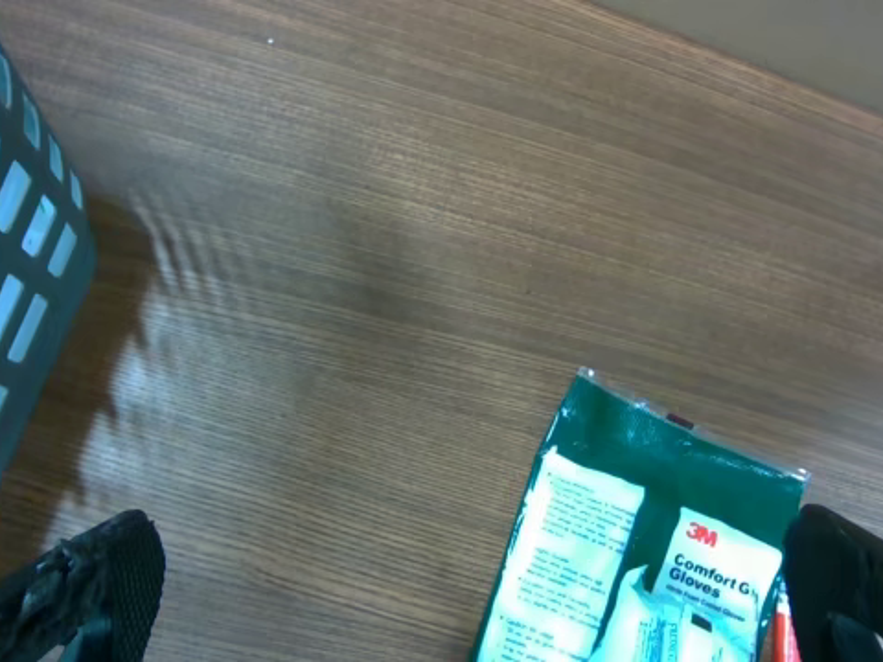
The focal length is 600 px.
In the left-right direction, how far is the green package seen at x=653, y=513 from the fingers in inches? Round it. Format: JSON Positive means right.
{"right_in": 3}
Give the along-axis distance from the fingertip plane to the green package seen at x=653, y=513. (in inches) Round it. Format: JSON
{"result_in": 6}
